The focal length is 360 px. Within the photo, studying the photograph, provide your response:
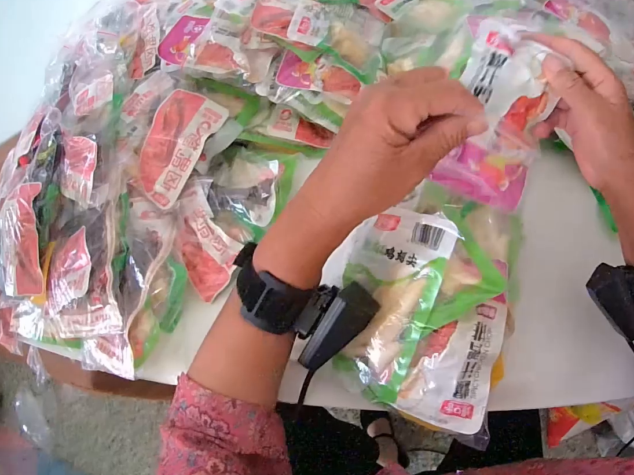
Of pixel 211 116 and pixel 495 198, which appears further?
pixel 211 116

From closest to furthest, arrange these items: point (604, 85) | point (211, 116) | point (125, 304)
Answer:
1. point (604, 85)
2. point (125, 304)
3. point (211, 116)

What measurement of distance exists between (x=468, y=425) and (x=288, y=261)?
0.561ft

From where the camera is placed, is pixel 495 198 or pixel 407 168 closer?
pixel 407 168

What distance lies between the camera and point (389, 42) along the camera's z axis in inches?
17.44

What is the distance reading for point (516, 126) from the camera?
8.51 inches

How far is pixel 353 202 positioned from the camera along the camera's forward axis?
8.17 inches

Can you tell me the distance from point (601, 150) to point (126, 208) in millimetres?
460

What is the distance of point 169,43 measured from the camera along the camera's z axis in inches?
13.34

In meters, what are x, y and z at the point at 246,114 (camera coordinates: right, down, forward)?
(-0.087, -0.150, 0.408)

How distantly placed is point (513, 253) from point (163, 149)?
0.36m

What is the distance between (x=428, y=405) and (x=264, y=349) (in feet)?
0.41

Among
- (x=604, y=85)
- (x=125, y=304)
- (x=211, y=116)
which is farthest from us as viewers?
(x=211, y=116)

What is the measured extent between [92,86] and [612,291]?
0.60 metres

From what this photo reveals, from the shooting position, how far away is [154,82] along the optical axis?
1.312 feet

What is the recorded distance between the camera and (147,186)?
0.37 meters

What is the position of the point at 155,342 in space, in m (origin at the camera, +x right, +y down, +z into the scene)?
(-0.167, 0.102, 0.325)

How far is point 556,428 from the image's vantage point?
683 millimetres

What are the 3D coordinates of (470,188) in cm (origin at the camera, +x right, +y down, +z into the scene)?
(11.2, -3.8, 24.4)

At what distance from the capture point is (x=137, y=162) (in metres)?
0.37

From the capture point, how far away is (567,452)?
0.67m

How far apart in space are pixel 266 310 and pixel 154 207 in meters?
0.22
